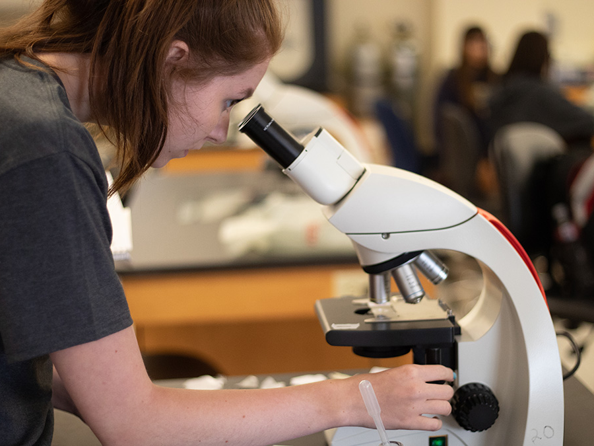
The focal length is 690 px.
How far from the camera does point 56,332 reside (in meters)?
0.65

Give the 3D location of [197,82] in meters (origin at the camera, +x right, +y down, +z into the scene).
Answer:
(-0.11, -0.15, 0.76)

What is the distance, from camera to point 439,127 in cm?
394

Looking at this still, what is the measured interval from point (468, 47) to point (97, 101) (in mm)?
4551

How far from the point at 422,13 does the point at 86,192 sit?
6.46 m

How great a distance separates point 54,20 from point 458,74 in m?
4.48

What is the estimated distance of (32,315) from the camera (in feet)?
2.11

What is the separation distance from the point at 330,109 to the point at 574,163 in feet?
2.59

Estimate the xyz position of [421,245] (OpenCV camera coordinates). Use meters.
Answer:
(0.15, 0.03, 0.81)

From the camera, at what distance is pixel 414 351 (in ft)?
2.82

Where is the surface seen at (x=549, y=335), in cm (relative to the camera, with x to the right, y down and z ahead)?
(31, 14, 83)

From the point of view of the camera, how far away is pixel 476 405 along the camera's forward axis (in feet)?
2.75

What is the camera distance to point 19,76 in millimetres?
712

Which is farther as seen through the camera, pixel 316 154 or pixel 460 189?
pixel 460 189

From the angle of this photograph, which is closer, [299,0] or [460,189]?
[460,189]

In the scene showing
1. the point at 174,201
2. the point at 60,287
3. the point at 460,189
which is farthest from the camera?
the point at 460,189

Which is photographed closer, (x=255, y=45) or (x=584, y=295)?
(x=255, y=45)

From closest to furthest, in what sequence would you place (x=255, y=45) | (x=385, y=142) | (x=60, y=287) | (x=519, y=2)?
(x=60, y=287), (x=255, y=45), (x=385, y=142), (x=519, y=2)

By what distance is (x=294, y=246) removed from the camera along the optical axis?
6.28ft

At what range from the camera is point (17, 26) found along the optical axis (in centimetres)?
82

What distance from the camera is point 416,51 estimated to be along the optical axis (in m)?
6.53

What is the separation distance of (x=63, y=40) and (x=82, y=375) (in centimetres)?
37

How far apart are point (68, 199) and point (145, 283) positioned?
1.18 meters
